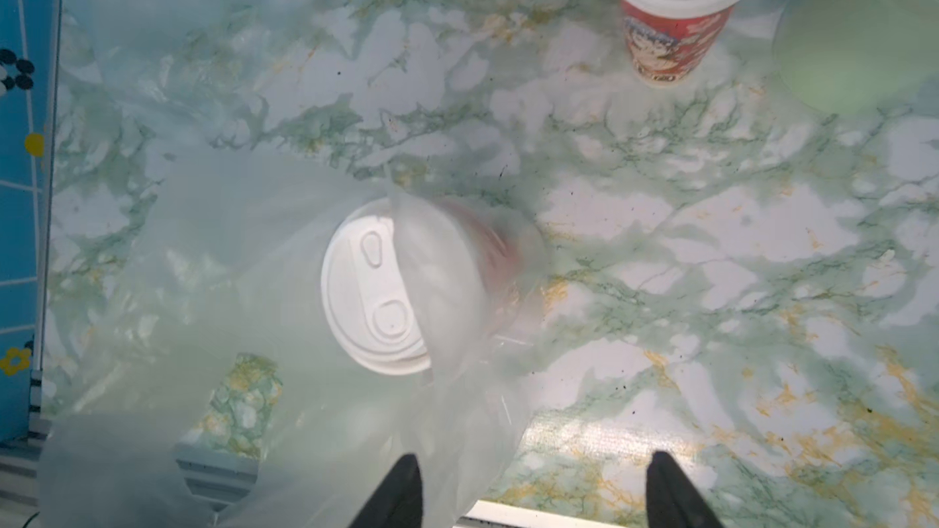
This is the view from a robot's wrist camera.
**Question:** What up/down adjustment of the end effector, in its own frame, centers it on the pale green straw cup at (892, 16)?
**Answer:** up 7.7 cm

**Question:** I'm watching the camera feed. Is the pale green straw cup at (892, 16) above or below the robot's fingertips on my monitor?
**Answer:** above

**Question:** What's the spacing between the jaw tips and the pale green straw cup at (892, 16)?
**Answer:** 27.0 cm

